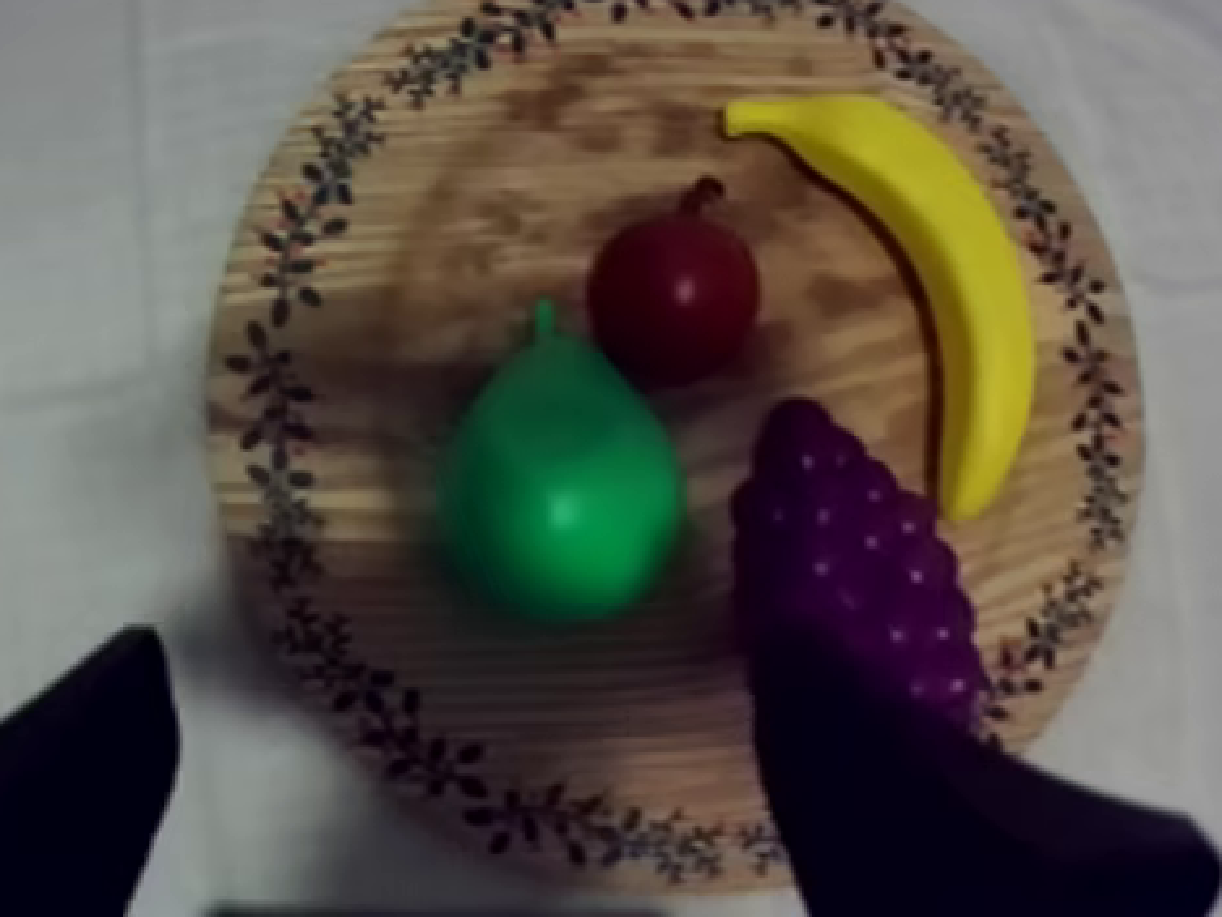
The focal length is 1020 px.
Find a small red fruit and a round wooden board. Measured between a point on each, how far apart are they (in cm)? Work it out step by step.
Small red fruit: pixel (674, 270), depth ≈ 26.1 cm
Round wooden board: pixel (510, 126), depth ≈ 30.1 cm
Gap in the image plane ≈ 6.7 cm
Depth gap = 30.1 − 26.1 = 4.0 cm
Total distance = √(gap in the image plane² + depth gap²) = √(6.7² + 4.0²) = 7.8 cm
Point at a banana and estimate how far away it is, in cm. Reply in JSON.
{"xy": [857, 139], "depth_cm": 28.4}
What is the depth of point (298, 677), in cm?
27.0
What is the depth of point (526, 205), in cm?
30.1
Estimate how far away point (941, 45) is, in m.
0.310
